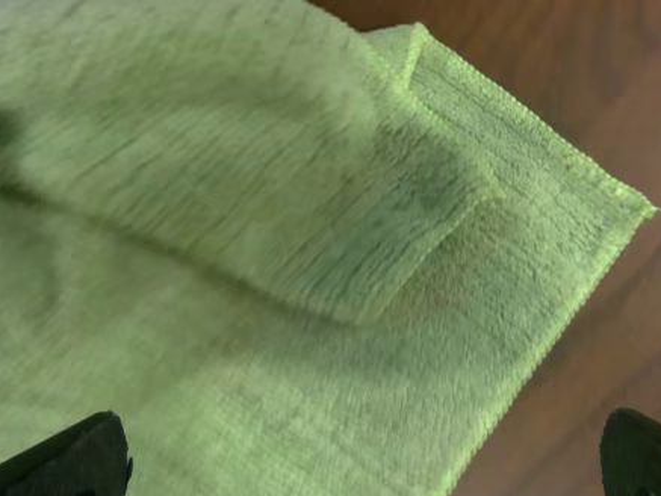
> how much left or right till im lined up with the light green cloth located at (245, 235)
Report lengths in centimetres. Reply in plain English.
The lateral shift required before the jaws line up with the light green cloth located at (245, 235) is 3.5 cm to the left.
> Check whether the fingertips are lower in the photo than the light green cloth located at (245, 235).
Yes.
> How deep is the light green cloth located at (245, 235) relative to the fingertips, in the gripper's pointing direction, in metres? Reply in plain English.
Counting only the direction the gripper points, the light green cloth located at (245, 235) is ahead of the jaw tips by 0.073 m.
